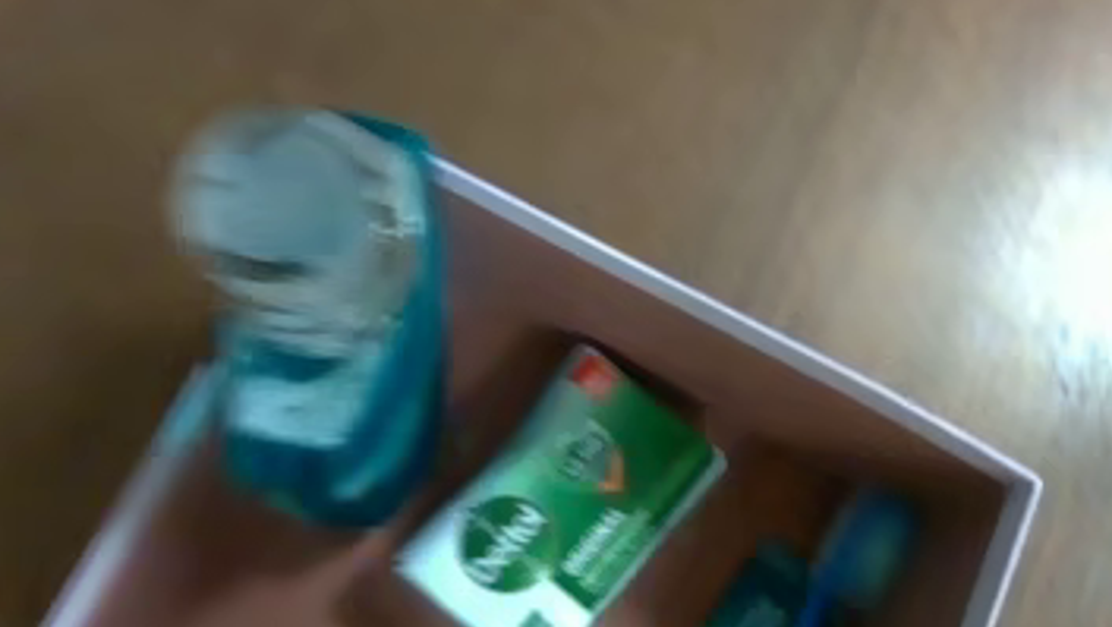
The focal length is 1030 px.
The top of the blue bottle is 179 millimeters above the work surface.
